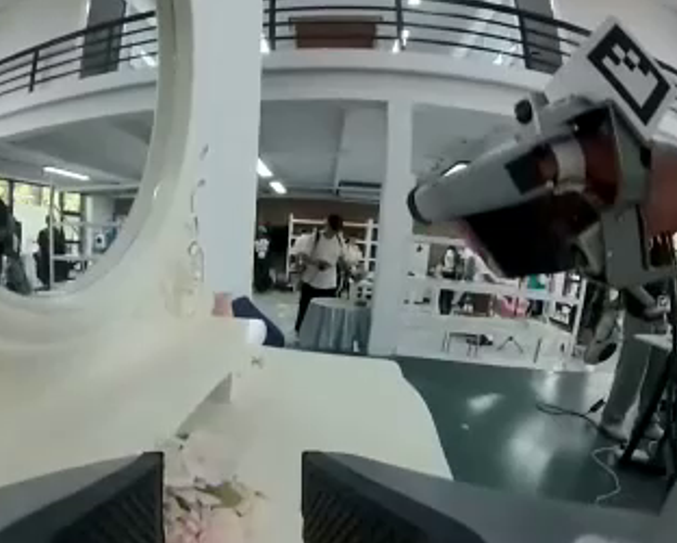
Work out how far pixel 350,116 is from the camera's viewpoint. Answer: about 3277 millimetres
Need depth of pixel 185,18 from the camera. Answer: about 404 millimetres
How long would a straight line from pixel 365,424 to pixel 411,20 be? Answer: about 3824 millimetres
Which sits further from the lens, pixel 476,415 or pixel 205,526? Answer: pixel 476,415
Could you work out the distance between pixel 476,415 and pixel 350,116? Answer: about 2846 millimetres
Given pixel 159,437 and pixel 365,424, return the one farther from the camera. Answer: pixel 365,424
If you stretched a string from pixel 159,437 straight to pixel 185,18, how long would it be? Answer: about 569 millimetres
